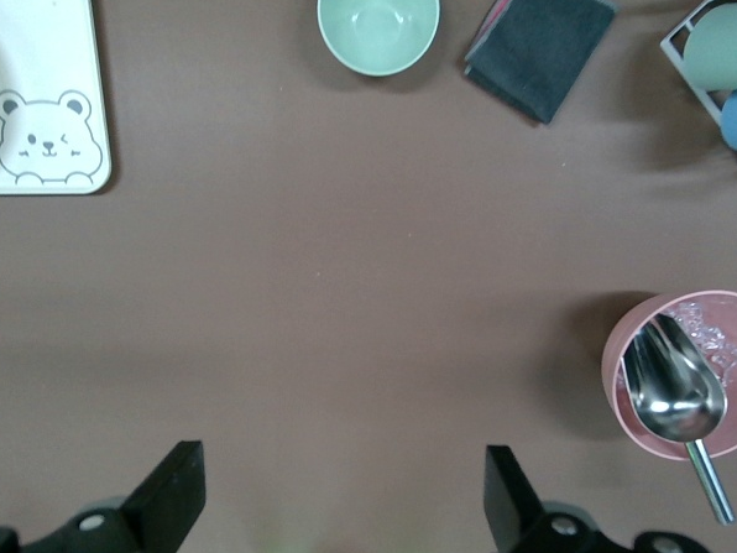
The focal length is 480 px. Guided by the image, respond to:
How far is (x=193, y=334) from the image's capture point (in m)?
0.587

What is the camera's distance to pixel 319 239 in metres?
0.563

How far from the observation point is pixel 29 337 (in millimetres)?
589

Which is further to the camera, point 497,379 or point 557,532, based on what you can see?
point 497,379

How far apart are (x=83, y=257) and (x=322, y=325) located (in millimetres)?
292

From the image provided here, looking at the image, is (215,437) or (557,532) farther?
(215,437)

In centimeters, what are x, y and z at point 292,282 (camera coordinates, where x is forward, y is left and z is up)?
(57.3, 9.0, -0.7)

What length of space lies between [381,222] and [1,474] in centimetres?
58.9

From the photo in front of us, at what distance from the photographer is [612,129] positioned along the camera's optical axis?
0.536 meters

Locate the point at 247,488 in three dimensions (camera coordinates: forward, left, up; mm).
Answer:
(627, 158, -278)

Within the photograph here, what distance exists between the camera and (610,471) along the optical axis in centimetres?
61.9

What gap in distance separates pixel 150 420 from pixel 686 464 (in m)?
0.702

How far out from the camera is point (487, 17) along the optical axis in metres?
0.507

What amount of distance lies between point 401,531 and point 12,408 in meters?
0.524

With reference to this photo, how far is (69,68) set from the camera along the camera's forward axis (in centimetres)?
52.5

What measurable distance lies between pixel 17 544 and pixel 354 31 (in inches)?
20.24

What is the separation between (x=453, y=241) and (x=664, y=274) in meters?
0.263

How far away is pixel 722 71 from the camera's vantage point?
457mm

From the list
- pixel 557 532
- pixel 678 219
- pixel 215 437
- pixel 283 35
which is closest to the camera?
pixel 557 532

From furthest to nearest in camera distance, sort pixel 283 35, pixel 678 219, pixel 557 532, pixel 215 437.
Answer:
1. pixel 215 437
2. pixel 678 219
3. pixel 283 35
4. pixel 557 532

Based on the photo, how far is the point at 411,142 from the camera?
1.775 feet

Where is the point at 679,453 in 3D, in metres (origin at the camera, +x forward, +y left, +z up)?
(0.525, -0.352, -0.200)
